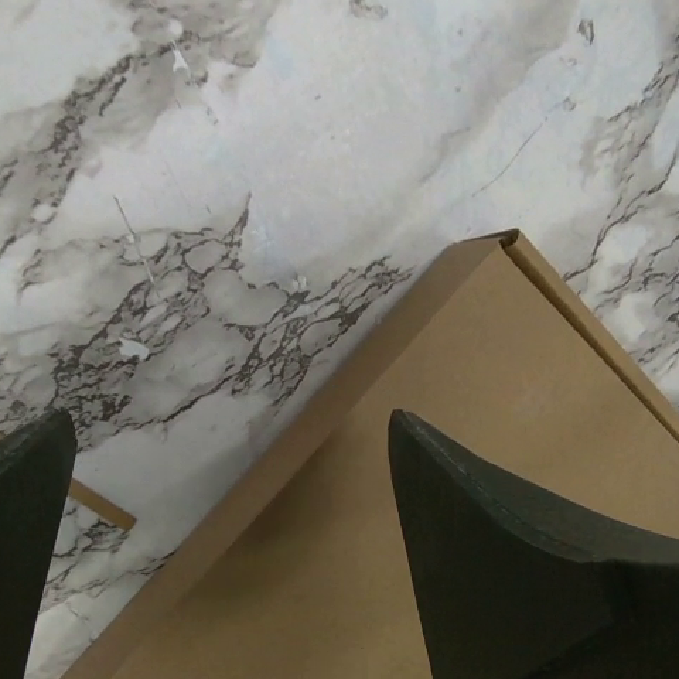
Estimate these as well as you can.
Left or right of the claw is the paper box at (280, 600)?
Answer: right
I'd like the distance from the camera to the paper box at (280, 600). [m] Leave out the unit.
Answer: 0.166
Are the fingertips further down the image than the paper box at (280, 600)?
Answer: no
